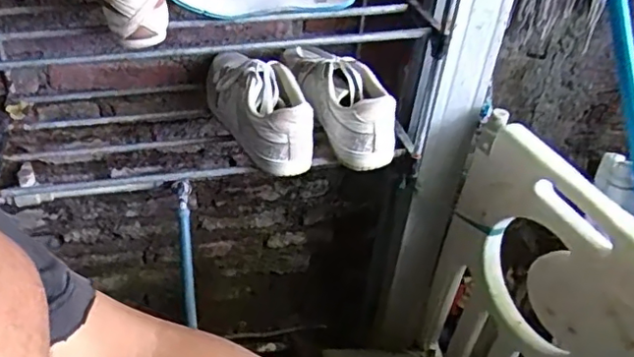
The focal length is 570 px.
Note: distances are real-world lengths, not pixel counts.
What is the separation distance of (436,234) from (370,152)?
395 millimetres

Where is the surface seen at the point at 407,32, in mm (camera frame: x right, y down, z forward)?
(103, -172, 684)

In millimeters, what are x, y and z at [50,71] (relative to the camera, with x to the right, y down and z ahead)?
(-414, -167, 829)

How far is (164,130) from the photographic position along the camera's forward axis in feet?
3.077

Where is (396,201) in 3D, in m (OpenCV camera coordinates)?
(0.142, 0.041, 1.078)

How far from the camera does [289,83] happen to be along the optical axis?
74.1cm

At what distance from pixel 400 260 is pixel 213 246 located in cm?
36.7

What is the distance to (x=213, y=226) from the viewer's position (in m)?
1.090

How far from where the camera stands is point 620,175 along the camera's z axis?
86.5 centimetres

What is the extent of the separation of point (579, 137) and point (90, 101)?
2.987ft

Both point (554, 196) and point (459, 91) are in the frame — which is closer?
point (554, 196)

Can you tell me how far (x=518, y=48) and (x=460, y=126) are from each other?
0.191m

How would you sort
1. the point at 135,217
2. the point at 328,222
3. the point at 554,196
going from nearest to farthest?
1. the point at 554,196
2. the point at 135,217
3. the point at 328,222

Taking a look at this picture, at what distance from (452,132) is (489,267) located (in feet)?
0.733

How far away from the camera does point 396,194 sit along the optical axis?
1068 mm

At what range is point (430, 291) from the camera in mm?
1126

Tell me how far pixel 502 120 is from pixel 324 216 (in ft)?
1.389

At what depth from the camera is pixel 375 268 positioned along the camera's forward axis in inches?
46.23

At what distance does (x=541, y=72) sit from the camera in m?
1.032

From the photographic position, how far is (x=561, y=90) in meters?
1.069

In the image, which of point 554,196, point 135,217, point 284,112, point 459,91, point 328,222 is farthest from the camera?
point 328,222

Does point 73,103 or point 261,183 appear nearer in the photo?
point 73,103

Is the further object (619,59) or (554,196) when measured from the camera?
(619,59)
